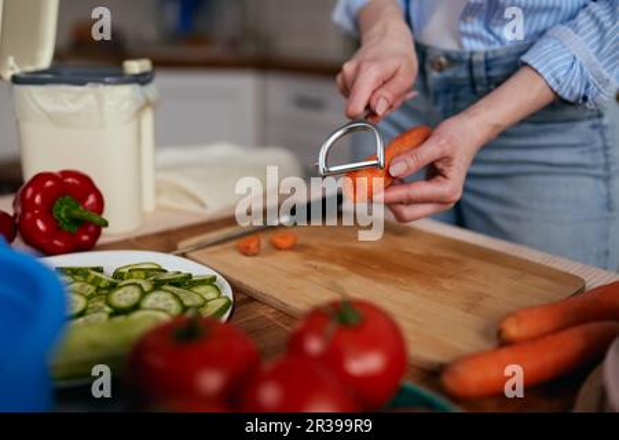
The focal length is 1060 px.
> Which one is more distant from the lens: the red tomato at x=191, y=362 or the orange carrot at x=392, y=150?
The orange carrot.
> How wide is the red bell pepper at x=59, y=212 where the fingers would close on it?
Approx. 9.2 cm.
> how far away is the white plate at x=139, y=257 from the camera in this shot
Approx. 111.0 cm.
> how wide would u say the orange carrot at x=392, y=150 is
Approx. 3.4 cm.
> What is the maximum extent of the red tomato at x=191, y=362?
Approx. 9.6 cm.
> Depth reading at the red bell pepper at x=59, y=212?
Approx. 116.9 cm.
